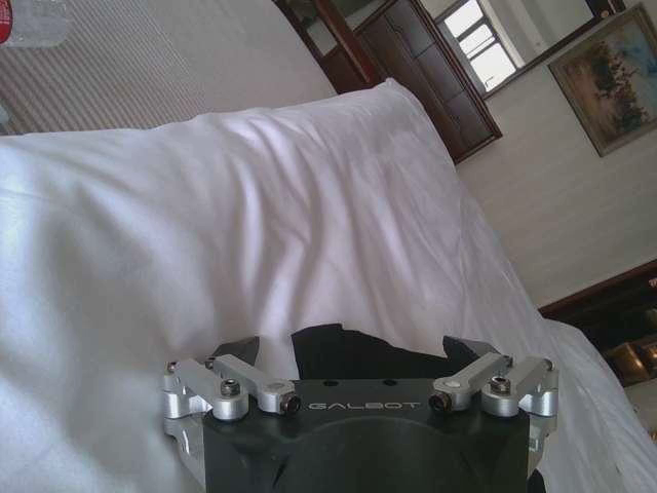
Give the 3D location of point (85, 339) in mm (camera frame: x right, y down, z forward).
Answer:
(-78, 28, 128)

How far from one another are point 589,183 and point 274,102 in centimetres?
309.2

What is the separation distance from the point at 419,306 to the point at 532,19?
3.180 metres

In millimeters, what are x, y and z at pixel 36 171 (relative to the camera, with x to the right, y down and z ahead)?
(-111, -31, 151)

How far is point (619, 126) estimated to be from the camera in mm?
2910

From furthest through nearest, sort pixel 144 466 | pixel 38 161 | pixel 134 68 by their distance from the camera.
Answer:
pixel 134 68 > pixel 38 161 > pixel 144 466

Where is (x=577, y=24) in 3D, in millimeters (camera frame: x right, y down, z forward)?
(1670, -1551, 2720)

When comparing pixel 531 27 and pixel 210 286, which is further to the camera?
pixel 531 27

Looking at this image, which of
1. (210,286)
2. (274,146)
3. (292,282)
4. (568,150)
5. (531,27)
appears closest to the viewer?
(210,286)

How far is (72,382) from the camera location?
0.388ft

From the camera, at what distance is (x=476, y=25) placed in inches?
112.37

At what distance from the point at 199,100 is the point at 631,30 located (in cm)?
328.0

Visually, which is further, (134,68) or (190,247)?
(134,68)

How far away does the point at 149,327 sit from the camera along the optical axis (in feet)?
0.495

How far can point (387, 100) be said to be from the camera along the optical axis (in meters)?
1.001

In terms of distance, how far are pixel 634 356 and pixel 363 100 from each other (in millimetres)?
2273

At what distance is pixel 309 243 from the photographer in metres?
0.270

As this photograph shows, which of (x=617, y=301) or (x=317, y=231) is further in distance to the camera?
(x=617, y=301)

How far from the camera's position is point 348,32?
4.554 ft

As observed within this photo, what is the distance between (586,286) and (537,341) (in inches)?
118.15

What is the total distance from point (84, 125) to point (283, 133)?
0.205 meters

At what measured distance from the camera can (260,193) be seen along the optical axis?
0.251 metres

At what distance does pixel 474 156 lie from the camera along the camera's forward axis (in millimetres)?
3232
